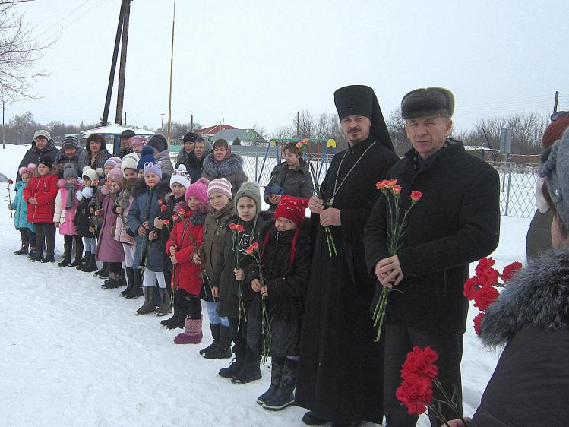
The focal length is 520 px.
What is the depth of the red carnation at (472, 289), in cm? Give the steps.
Endpoints: (477, 277), (465, 296)
Real size ~ 8.5 cm
Size in pixels = sqrt((477 - 465)**2 + (296 - 277)**2) = 22 px
Depth = focal length * real size / size in pixels = 520 * 8.5 / 22 = 200.9 cm
